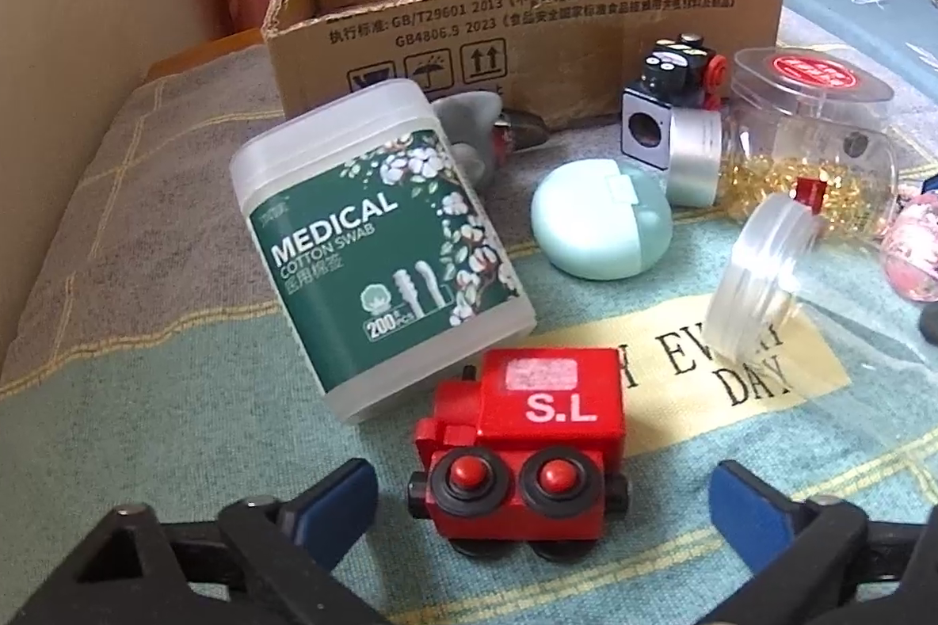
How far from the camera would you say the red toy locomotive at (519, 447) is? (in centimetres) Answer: The depth is 13.7 centimetres.
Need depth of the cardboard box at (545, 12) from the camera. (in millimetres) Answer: I'd say 225 millimetres.
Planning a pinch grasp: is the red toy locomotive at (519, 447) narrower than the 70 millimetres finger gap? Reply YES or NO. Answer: YES.
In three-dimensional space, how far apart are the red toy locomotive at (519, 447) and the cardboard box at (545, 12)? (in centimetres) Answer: I get 18.4 centimetres.
